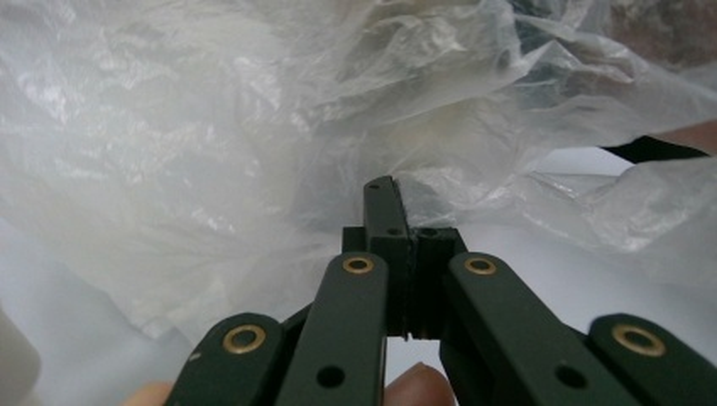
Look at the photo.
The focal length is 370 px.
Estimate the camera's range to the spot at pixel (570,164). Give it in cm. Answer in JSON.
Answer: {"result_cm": 29.8}
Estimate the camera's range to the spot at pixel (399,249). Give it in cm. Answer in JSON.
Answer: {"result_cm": 8.2}
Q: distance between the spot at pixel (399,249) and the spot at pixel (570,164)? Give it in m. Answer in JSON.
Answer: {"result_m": 0.276}
